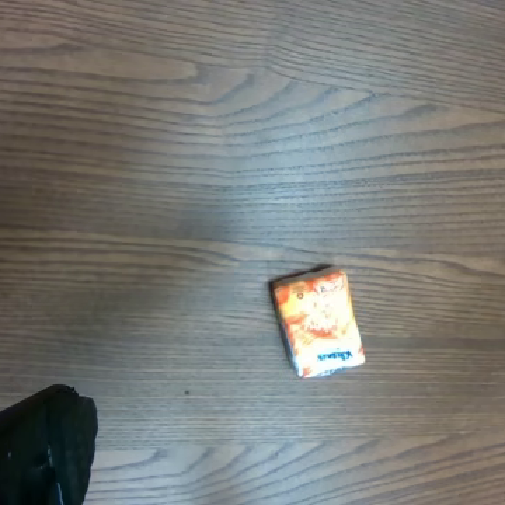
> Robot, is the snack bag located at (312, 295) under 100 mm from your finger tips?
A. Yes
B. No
B
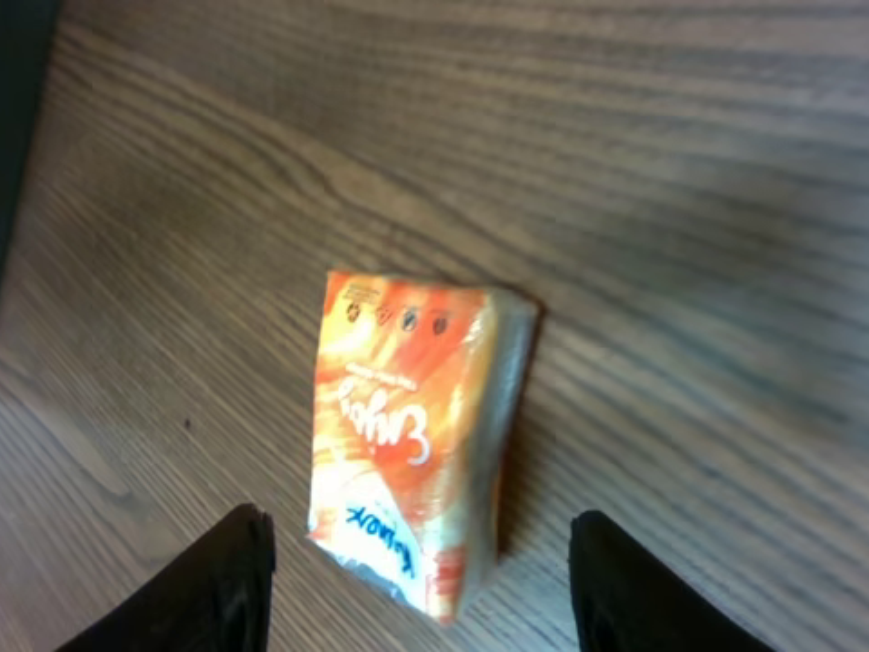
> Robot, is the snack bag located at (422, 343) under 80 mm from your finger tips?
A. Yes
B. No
A
